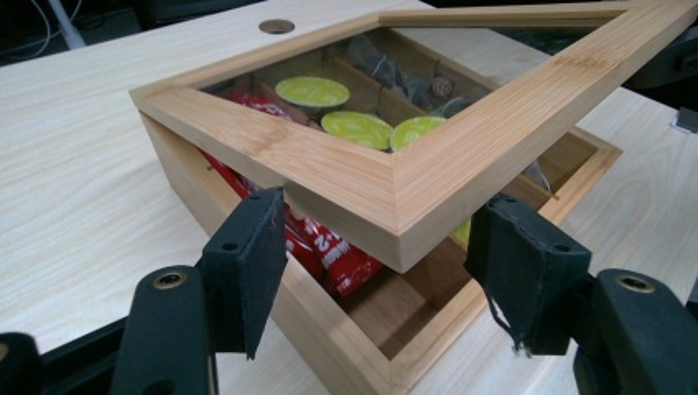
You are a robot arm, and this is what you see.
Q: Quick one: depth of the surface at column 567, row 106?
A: 4.5 inches
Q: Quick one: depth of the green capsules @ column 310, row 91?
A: 9.9 inches
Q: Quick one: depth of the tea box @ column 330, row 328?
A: 5.6 inches
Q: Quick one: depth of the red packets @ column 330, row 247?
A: 6.5 inches
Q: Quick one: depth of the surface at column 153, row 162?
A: 11.9 inches
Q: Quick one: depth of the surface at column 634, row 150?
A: 14.1 inches
